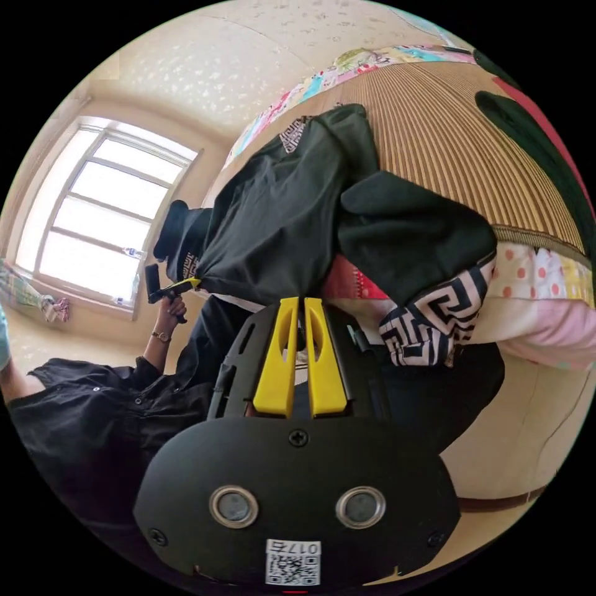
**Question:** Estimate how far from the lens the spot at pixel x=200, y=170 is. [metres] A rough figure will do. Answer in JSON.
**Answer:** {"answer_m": 1.8}

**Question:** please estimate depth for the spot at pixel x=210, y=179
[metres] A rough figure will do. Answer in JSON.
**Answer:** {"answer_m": 1.9}

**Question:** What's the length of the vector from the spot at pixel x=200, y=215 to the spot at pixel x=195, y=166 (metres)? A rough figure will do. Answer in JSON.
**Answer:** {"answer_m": 2.0}

